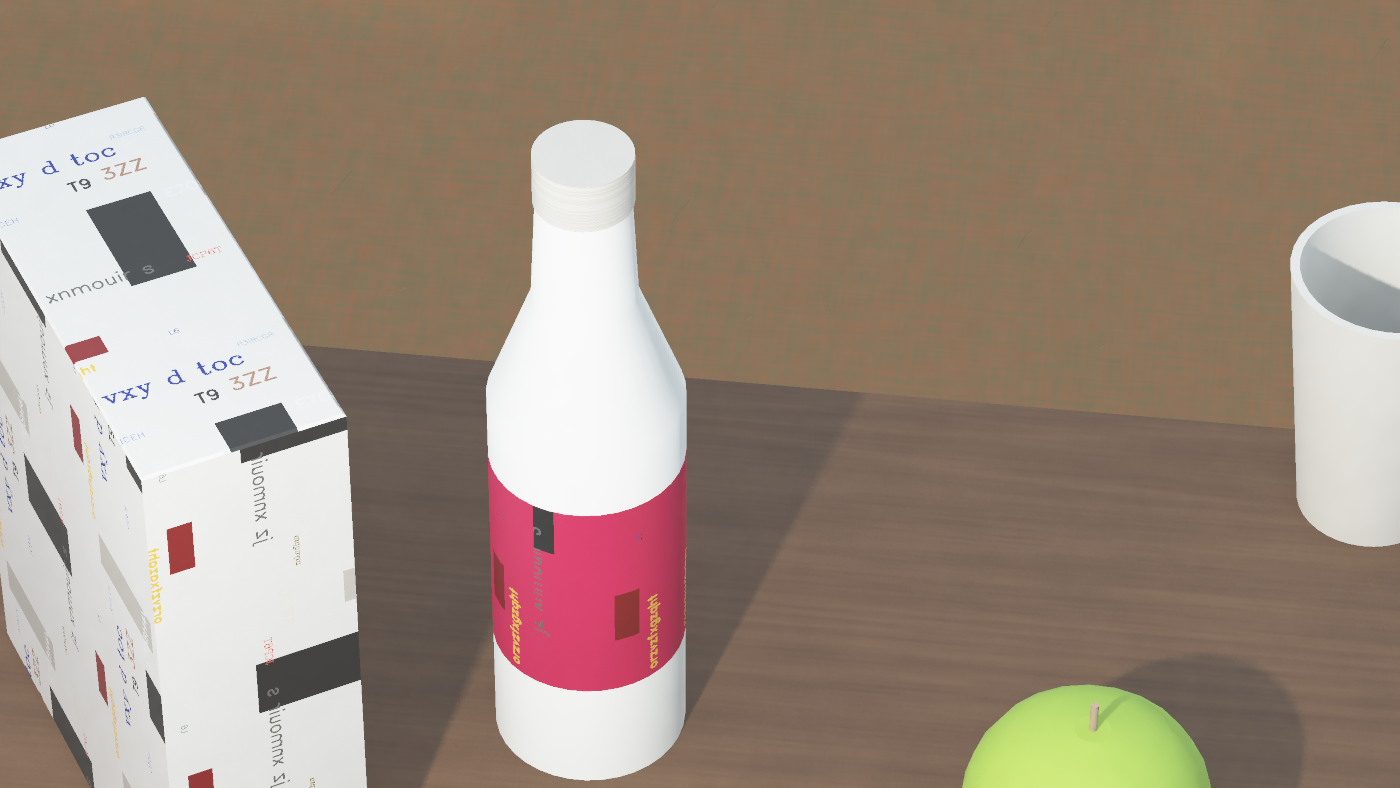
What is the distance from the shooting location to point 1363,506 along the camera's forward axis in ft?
5.735

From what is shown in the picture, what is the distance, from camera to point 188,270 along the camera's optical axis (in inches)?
61.16

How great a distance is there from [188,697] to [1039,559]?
33.0 centimetres

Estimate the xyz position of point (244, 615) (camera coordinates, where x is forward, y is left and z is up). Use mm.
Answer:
(1543, 130, -63)

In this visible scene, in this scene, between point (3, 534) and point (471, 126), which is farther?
point (471, 126)

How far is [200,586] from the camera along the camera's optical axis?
152.7 centimetres

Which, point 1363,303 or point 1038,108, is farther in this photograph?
point 1038,108

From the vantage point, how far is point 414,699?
5.609 feet

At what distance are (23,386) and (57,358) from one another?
5.7 cm

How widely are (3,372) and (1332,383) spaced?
1.381 ft

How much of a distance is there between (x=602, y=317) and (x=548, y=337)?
0.018 m

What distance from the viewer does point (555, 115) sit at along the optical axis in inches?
124.51

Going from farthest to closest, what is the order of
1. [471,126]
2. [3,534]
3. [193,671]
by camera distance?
[471,126]
[3,534]
[193,671]

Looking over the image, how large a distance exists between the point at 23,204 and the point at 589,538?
7.69 inches

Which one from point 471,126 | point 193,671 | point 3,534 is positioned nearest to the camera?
point 193,671

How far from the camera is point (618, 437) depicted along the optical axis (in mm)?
1590

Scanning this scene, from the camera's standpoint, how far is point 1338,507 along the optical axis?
1753 millimetres

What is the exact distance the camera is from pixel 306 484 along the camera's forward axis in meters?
1.520

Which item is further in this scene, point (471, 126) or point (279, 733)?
point (471, 126)

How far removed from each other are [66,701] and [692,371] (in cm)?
134.4

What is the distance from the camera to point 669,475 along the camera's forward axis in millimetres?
1613

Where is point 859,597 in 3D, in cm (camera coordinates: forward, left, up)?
(174.4, -5.2, -6.6)

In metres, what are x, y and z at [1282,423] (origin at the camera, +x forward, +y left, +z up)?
(2.972, -0.321, -0.016)
